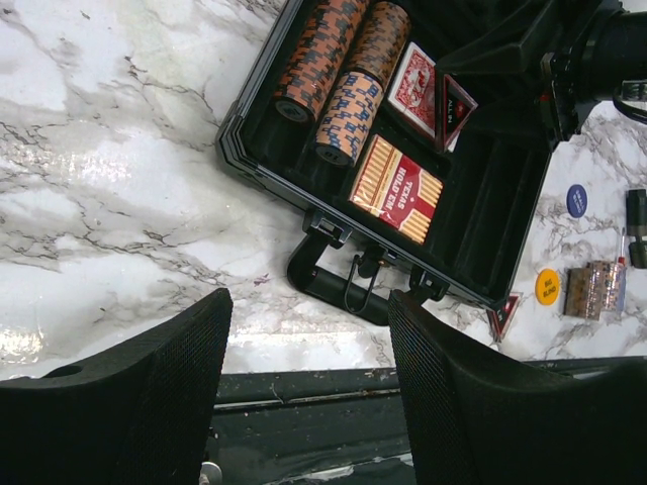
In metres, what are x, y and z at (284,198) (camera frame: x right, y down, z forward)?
(-0.032, -0.037, 0.303)

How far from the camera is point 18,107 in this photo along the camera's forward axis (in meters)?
0.241

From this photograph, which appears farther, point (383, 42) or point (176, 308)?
point (383, 42)

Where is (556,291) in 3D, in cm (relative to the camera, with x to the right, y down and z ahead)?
(31.3, 6.0, 53.6)

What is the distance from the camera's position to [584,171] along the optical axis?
1.863ft

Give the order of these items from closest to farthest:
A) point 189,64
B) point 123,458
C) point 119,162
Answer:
point 123,458, point 119,162, point 189,64

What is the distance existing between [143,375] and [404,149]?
340 millimetres

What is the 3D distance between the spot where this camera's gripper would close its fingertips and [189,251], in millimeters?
175

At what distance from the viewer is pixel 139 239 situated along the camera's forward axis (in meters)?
0.278

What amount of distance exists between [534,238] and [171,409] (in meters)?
0.520

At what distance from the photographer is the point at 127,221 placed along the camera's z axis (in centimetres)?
27.4

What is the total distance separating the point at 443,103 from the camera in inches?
14.43

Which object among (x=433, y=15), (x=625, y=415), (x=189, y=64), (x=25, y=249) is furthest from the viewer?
(x=433, y=15)

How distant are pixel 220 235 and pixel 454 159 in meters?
0.253

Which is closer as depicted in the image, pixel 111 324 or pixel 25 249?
pixel 25 249

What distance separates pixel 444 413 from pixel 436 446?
12mm

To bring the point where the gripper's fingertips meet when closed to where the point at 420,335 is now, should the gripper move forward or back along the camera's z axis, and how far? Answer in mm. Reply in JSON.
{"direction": "back", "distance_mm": 48}

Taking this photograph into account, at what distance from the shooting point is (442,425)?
8.4 cm

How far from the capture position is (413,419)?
11.0 centimetres

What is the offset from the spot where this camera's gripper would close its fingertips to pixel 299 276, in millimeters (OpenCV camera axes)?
(-15, 5, 171)

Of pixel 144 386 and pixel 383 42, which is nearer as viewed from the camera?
pixel 144 386

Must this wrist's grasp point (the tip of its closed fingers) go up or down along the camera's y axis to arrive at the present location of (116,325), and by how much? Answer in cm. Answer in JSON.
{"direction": "down", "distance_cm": 3.6}

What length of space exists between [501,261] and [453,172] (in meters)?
0.107

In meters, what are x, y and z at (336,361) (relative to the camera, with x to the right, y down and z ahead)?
(0.009, 0.105, 0.364)

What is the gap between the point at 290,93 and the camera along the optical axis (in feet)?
0.933

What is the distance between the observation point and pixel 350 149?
307 millimetres

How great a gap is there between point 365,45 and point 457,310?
0.289 meters
